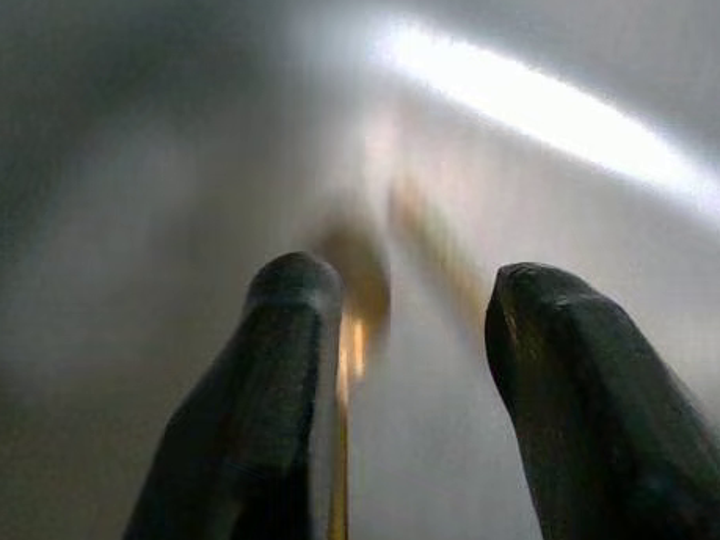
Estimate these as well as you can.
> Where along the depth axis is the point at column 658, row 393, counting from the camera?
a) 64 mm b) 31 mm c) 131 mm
a)
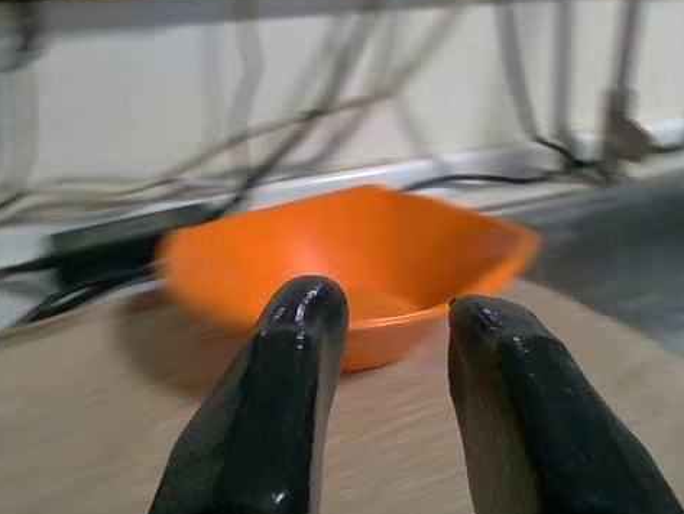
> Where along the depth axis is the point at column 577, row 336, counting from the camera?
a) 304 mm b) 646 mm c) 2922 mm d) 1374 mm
a)
